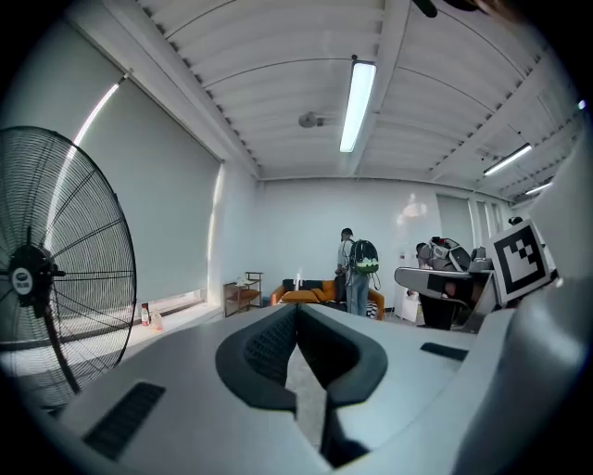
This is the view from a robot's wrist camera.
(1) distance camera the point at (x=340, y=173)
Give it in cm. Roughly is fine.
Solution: 285 cm, roughly.
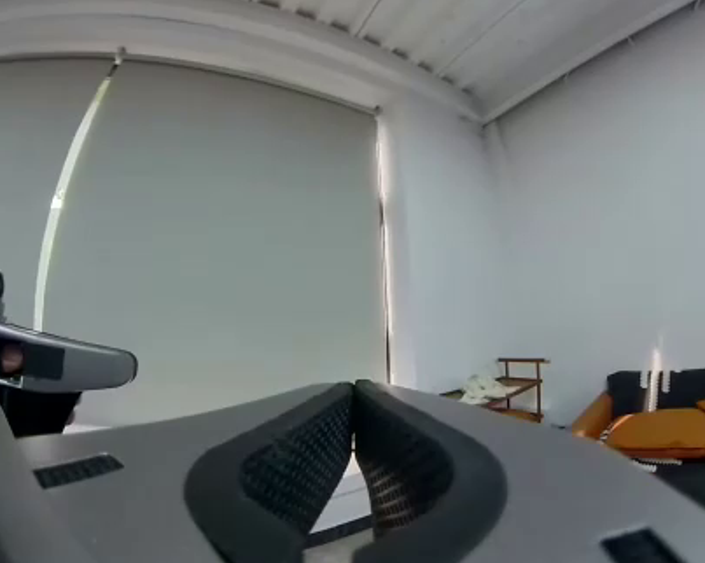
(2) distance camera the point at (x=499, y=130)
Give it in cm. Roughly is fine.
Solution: 208 cm, roughly.
